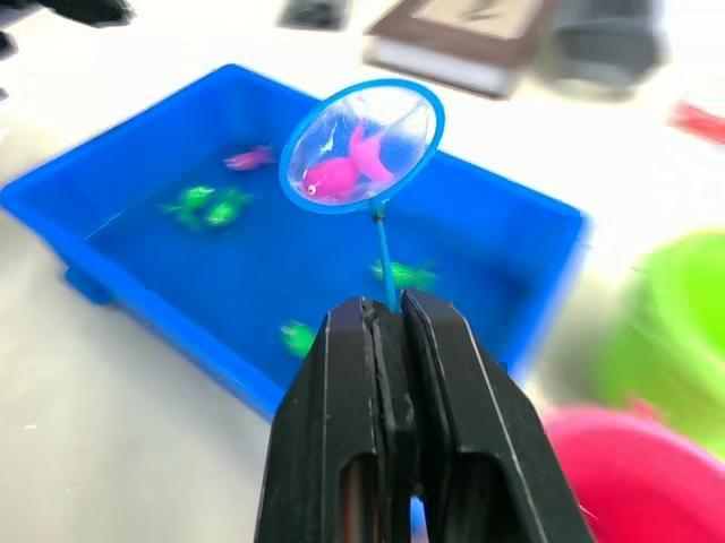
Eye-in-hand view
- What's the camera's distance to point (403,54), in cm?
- 49.5 cm, roughly.
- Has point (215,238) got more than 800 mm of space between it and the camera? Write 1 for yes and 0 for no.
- 0
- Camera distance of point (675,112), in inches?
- About 17.5 in.
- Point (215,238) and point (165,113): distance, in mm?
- They're about 96 mm apart.
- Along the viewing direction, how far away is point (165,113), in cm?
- Roughly 31.1 cm from the viewpoint.
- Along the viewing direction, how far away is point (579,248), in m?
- I'd estimate 0.235 m.
